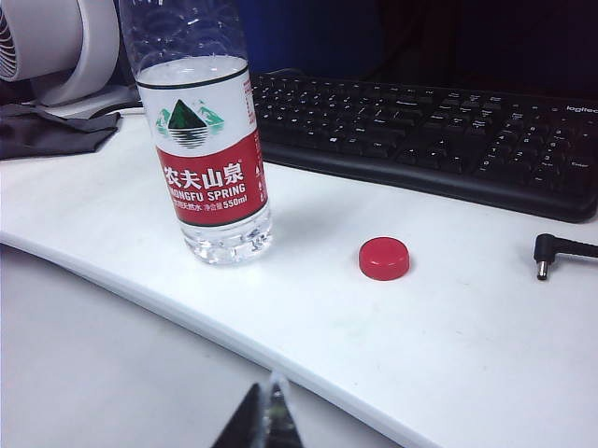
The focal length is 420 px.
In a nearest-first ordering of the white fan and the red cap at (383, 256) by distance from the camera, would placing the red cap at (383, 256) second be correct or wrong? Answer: wrong
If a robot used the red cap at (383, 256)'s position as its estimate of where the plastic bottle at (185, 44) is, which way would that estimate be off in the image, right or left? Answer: right
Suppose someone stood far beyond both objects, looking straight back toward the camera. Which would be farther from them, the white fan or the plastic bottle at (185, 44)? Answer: the plastic bottle
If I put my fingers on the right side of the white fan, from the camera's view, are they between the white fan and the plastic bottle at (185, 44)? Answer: yes
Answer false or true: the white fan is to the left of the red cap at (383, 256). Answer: true
